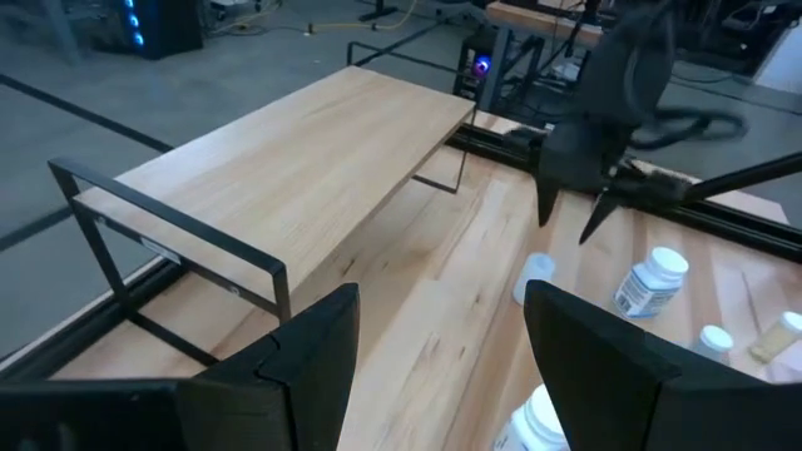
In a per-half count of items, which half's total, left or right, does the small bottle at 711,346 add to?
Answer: right
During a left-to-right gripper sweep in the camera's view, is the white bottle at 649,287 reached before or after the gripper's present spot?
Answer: after
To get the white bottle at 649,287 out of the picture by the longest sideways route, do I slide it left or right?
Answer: left
